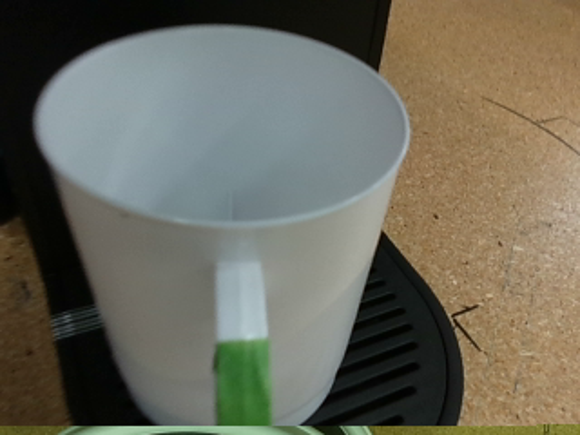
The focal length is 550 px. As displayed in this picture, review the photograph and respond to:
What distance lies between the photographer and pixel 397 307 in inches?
7.25

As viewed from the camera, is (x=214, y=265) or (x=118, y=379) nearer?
(x=214, y=265)

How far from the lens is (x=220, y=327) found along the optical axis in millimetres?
81

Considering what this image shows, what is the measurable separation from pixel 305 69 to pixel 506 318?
0.14 metres

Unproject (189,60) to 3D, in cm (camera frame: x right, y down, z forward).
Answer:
(-2.7, -3.9, 13.9)

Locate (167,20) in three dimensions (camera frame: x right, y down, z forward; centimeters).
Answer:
(-3.4, -5.1, 14.4)

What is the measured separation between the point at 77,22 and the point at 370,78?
0.07 m

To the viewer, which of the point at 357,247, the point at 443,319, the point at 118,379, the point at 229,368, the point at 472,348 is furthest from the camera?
the point at 472,348

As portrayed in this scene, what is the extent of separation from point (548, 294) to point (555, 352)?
30 mm

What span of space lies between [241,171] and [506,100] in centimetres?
25.2

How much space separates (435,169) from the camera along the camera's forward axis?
29.5 centimetres

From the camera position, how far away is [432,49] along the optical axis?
0.41 metres

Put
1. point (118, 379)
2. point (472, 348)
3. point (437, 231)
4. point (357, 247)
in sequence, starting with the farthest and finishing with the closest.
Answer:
point (437, 231), point (472, 348), point (118, 379), point (357, 247)

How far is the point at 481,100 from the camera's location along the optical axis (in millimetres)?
355

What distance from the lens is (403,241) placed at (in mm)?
252

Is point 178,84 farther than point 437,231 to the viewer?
No

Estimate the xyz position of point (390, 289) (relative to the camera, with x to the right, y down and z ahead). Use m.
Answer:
(0.031, 0.025, 0.189)

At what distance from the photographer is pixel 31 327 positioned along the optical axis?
0.20 meters

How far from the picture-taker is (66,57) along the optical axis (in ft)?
0.46

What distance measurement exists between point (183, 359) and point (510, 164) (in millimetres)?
240

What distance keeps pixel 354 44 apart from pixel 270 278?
10.4 centimetres

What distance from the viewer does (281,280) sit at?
99 millimetres

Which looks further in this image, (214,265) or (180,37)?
(180,37)
